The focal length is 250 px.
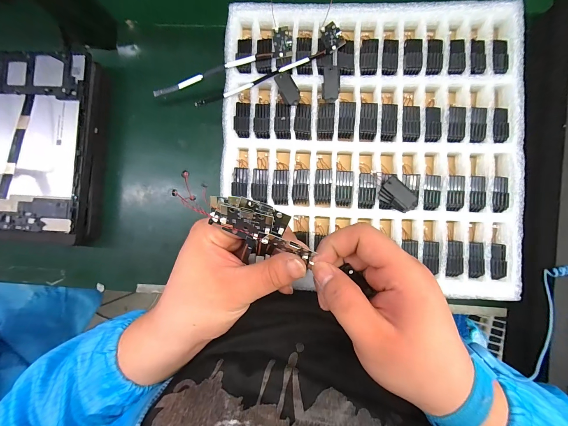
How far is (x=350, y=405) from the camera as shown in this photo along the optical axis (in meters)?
0.195

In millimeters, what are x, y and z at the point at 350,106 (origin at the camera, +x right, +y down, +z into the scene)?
(79, -126, 301)

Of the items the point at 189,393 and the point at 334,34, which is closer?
the point at 189,393

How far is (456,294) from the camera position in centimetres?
28.5

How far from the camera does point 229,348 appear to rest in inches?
9.33

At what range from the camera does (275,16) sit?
0.304 metres

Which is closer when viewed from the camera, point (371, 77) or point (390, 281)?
point (390, 281)

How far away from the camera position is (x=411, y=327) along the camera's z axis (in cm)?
15.0

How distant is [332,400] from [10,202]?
0.445 metres

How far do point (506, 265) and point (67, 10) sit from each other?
0.630m

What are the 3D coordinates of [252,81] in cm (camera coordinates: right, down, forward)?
(-3.8, -16.1, 31.0)

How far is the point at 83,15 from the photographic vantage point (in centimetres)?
35.1

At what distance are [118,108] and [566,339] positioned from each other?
640 millimetres

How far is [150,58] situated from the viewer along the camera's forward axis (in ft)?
1.239

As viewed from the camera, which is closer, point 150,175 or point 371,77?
point 371,77

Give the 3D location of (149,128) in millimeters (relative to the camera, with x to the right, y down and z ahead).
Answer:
(-198, -125, 375)

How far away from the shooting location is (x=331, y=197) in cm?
30.0

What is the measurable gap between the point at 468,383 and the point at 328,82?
300 millimetres

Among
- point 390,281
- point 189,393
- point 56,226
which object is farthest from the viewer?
point 56,226

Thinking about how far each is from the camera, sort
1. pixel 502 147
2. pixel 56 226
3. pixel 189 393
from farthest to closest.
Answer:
pixel 56 226 → pixel 502 147 → pixel 189 393

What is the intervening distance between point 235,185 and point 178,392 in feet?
0.673

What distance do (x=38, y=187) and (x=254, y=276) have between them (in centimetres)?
71.5

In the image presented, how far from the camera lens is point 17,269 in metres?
0.373
